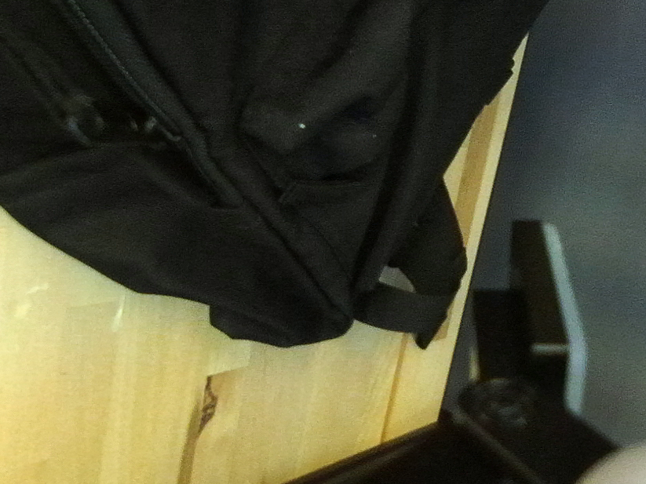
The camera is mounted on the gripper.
Is the spot at [488, 314] or is the spot at [379, 270] the farther one from the camera?
I think the spot at [379, 270].
From the spot at [422, 298], how far is the spot at [488, 314]? In centimetres, please.
My estimate is 32.4 cm.
Could you estimate how much farther the spot at [422, 298] is from the camera than the spot at [9, 434]? In centimetres, please.
6.2 cm more distance.
depth from camera for the spot at [1, 459]
In centimetres, please.
Approximately 38.7 cm.
